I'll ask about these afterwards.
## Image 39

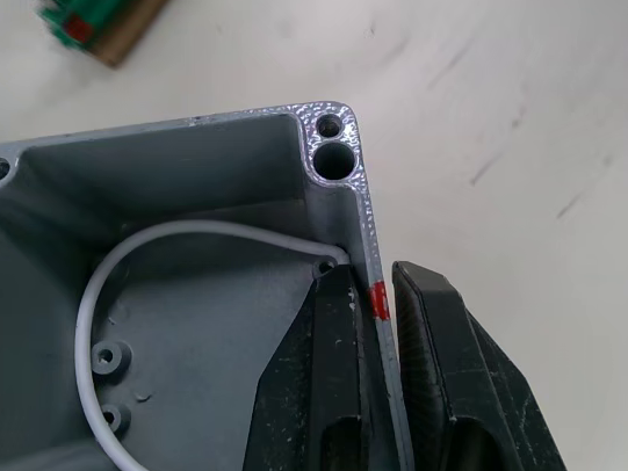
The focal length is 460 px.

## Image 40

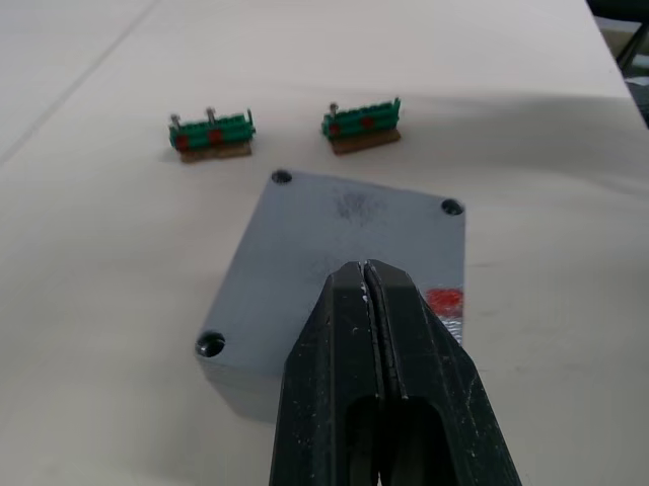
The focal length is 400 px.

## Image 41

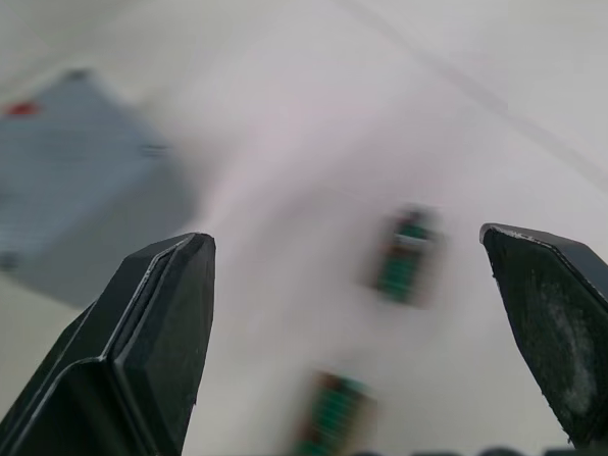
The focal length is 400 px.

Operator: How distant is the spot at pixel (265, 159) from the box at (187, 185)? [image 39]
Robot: 1.9 cm
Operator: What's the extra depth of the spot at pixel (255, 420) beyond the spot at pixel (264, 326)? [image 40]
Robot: 3.5 cm
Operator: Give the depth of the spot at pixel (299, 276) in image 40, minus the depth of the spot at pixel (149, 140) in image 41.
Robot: -4.2 cm
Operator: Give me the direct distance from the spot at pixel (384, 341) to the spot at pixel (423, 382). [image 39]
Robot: 1.0 cm
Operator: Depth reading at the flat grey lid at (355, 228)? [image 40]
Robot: 12.9 cm
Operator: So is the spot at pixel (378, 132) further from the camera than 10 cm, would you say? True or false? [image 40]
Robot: True
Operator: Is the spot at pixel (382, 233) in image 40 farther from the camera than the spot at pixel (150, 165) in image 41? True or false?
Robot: False
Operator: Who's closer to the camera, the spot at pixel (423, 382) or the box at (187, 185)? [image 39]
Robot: The spot at pixel (423, 382)
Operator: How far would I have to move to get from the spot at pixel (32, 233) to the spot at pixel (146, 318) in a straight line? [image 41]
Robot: 10.2 cm
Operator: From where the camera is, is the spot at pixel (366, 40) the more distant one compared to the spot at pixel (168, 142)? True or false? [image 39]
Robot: True
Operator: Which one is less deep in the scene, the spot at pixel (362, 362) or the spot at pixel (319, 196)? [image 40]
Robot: The spot at pixel (362, 362)
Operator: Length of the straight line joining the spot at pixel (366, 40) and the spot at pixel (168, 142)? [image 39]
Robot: 7.1 cm
